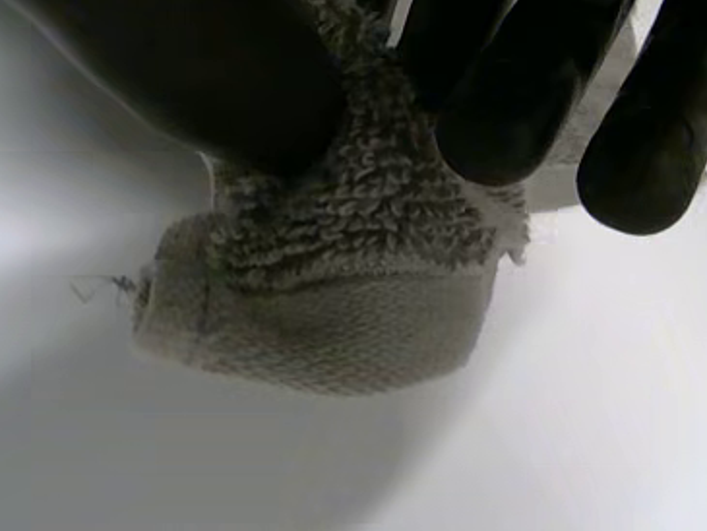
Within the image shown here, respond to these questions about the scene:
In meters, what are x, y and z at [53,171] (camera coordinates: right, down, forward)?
(-0.071, -0.023, 0.185)

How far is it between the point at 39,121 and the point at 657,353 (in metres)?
0.22

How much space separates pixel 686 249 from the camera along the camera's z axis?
1.112ft

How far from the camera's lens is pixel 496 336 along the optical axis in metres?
0.24

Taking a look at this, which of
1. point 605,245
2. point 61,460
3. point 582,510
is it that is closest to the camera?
point 61,460

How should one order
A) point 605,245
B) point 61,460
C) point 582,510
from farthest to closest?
point 605,245 → point 582,510 → point 61,460

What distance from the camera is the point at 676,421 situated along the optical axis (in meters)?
0.27

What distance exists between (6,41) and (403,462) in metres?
0.15

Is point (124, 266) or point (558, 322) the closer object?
point (124, 266)

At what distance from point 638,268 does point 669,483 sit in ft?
0.31

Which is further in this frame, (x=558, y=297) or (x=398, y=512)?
(x=558, y=297)

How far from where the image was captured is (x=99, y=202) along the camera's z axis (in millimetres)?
188

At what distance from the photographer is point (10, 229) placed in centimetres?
17.3

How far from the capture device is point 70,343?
0.551ft

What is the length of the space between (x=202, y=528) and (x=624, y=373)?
0.539ft

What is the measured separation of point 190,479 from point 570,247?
178 millimetres

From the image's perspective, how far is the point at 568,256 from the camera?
11.23 inches

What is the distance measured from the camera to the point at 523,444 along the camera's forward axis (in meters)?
0.22

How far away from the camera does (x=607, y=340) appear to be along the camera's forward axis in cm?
27.0

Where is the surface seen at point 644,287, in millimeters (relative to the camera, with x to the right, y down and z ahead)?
(117, 9, 301)

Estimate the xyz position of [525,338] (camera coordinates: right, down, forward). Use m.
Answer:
(0.056, 0.024, 0.247)

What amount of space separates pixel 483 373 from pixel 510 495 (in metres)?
0.04

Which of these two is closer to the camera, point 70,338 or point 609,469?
point 70,338
